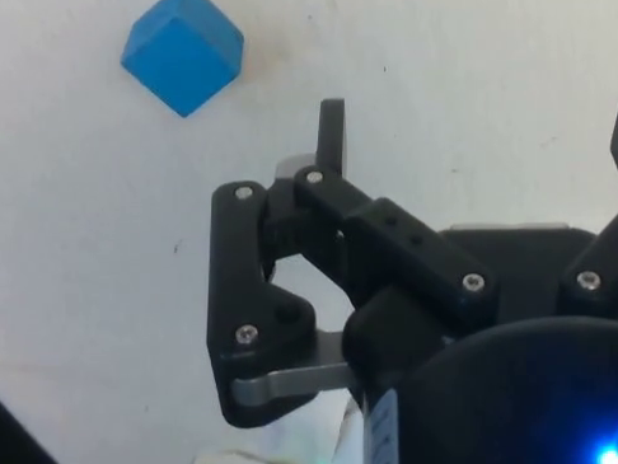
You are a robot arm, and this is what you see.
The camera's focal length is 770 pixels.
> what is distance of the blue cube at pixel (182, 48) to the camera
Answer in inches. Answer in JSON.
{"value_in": 17.7}
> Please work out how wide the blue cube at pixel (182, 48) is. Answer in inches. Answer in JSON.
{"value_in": 2.6}
